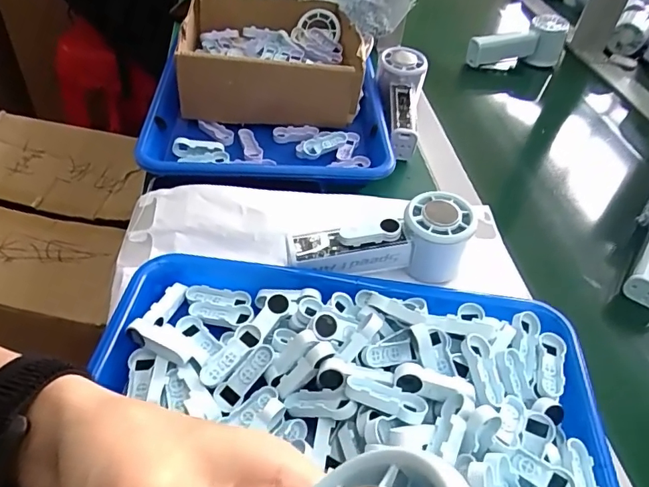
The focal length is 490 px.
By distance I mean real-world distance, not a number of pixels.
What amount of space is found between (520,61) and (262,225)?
1.848ft

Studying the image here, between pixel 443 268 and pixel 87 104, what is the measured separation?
1.16 m

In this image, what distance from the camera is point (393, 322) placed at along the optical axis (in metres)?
0.35

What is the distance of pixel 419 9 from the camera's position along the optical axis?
2.233 feet

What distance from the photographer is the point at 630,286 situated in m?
0.42

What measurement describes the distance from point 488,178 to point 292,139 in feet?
1.96

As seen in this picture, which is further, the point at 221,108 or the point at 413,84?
the point at 413,84

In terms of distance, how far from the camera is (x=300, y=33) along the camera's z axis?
63.3 cm

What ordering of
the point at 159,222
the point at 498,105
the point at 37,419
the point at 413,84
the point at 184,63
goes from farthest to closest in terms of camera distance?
1. the point at 498,105
2. the point at 413,84
3. the point at 184,63
4. the point at 159,222
5. the point at 37,419

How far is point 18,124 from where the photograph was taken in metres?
0.85

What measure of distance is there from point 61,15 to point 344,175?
3.283ft

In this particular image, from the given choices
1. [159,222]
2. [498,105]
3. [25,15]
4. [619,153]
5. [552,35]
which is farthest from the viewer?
[25,15]

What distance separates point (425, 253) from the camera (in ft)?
1.30

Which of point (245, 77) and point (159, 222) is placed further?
point (245, 77)

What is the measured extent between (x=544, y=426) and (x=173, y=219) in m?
0.32

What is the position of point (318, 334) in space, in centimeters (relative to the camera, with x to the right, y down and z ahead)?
(-0.4, 6.1, 32.6)

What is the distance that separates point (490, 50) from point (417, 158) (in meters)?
0.31

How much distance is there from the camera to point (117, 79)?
1125 mm

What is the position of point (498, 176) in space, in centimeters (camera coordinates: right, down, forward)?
(35.7, -13.6, 99.5)

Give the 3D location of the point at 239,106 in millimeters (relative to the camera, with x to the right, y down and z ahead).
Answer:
(-93, -150, 531)

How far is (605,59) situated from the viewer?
2.654 ft

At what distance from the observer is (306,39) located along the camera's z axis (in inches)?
24.92

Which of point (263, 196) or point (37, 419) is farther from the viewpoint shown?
point (263, 196)
